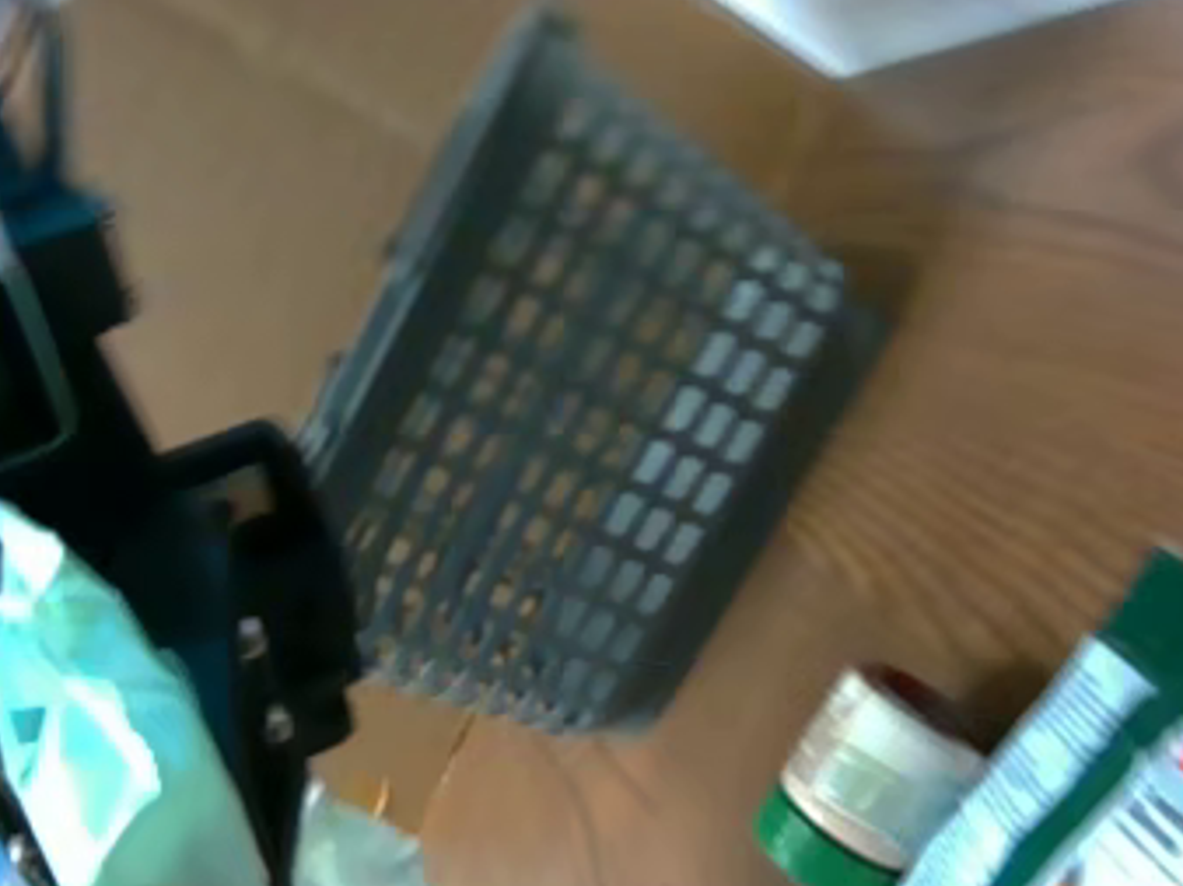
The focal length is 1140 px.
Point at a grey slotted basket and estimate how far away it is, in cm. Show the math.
Position in the image: (600, 372)
Opposite edges: (403, 683), (711, 161)
Apparent size = sqrt((711 - 403)^2 + (683 - 161)^2) = 606 px
Actual size ≈ 35.4 cm
Depth = focal length * actual size / apparent size = 1140 * 35.4 / 606 = 66.6 cm
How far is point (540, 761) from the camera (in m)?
0.92
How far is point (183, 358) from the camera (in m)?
0.98
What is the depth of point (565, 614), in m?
0.70
